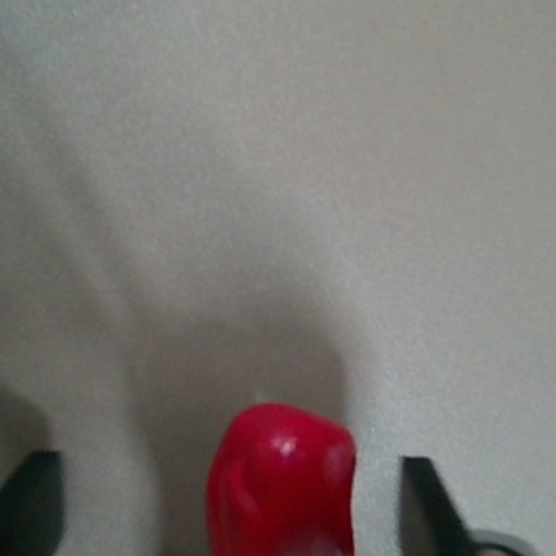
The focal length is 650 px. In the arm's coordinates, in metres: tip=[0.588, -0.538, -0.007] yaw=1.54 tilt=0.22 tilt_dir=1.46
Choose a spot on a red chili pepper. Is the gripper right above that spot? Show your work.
Red chili pepper: at (279, 482)
Spot straight below the gripper: (231, 501)
Offset right in the picture ≈ 0.002 m
Offset up in the picture ≈ 0.025 m
Picture right, in the arm's axes = (cos(yaw), sin(yaw)) = (cos(1.54), sin(1.54)) = (0.031, 1.000)
Picture up, in the arm's axes = (-sin(yaw), cos(yaw)) = (-1.000, 0.031)
Move = offset right × picture right + offset up × picture up = 0.002 × (0.031, 1.000) + 0.025 × (-1.000, 0.031) = (-0.025, 0.003) m
New position = tip + move = (0.588, -0.538) + (-0.025, 0.003) = (0.563, -0.535) m
Distance to move = √((-0.025)² + 0.003²) = 0.025 m
Lined up (within 0.02 m)? 0.025 ≥ 0.02, so no
